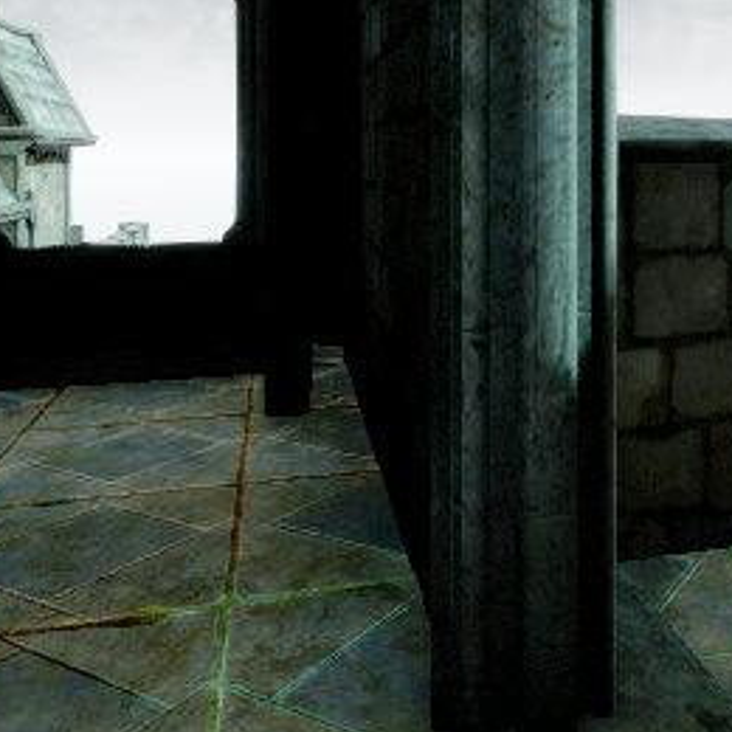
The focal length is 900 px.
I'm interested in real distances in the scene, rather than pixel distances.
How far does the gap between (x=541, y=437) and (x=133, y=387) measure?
4.78m

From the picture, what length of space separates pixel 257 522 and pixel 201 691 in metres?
1.23

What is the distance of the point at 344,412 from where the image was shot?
582cm

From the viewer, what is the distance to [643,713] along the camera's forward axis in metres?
2.62

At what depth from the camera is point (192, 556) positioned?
3984 mm

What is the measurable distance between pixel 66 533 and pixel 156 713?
1499 millimetres

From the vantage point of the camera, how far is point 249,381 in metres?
6.70

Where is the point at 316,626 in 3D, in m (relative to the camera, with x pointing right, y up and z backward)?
(-0.13, -0.83, -3.36)

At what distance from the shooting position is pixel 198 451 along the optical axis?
17.2ft

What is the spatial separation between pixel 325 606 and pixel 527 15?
7.28 ft

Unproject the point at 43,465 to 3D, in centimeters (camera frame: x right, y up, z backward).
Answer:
(-156, -44, -518)

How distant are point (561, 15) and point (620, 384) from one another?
1.72 meters

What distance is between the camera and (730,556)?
357cm

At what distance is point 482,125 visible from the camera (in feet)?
7.33

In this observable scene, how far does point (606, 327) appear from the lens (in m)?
2.38

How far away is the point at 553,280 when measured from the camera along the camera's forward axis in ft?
7.39

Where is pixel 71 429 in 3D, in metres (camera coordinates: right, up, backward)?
(-1.62, -0.29, -5.79)

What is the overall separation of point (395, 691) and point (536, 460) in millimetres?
965
